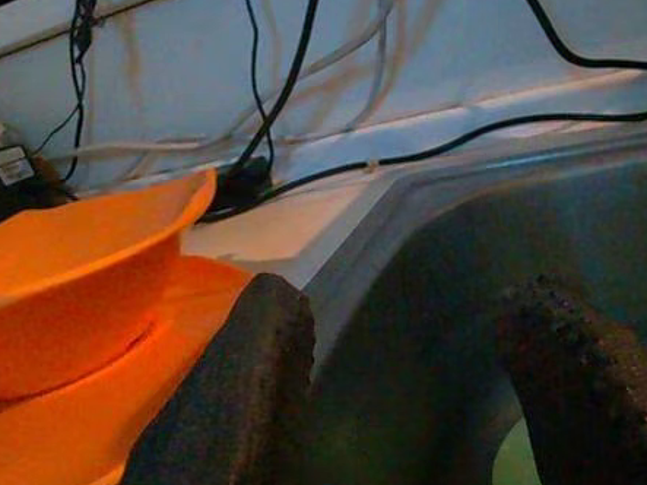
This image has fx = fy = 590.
What's the range from the camera to pixel (454, 433)?
A: 36 centimetres
B: 24 centimetres
-> A
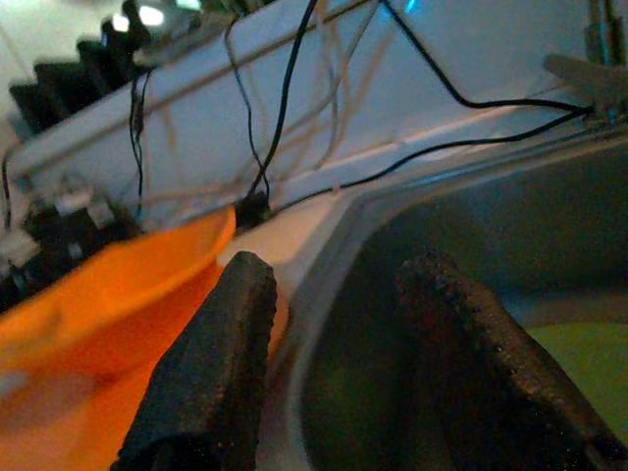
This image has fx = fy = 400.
What's the range from the camera to pixel (42, 138)?
A: 119 centimetres
B: 66 centimetres
-> B
